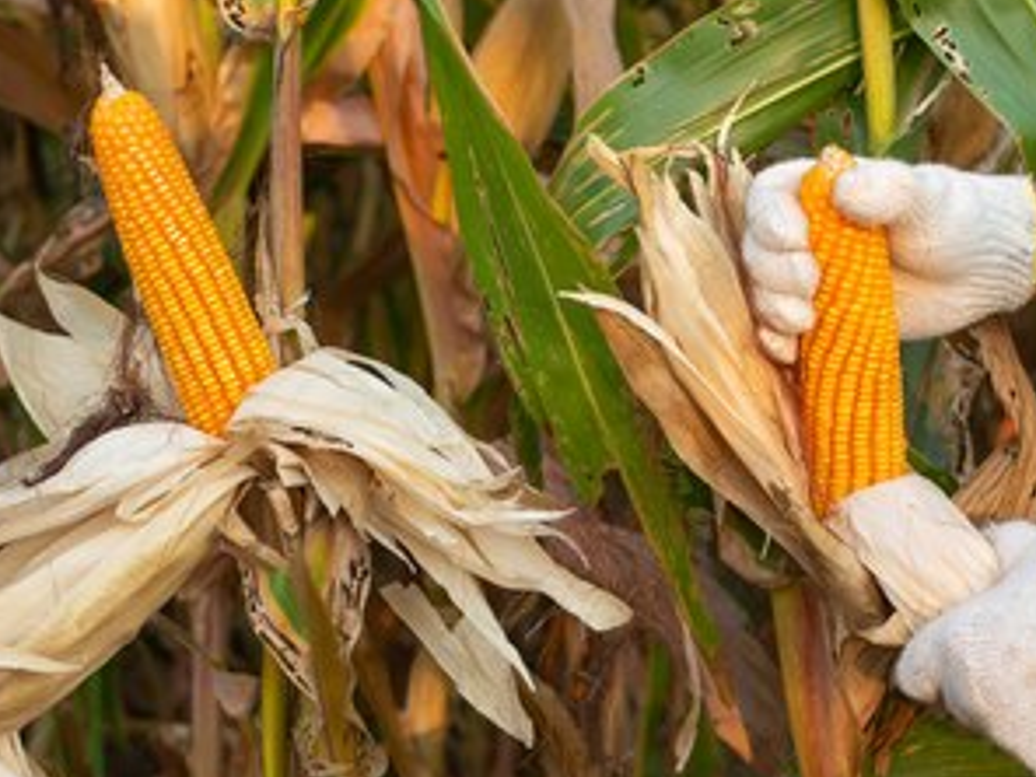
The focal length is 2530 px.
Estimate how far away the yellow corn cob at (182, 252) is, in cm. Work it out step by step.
Endpoints: (103, 68), (241, 404)
True size: about 26.6 cm
Size in the image = sqrt((241 - 103)^2 + (404 - 68)^2) = 363 px
Distance = focal length * true size / size in the image = 2530 * 26.6 / 363 = 185.4 cm
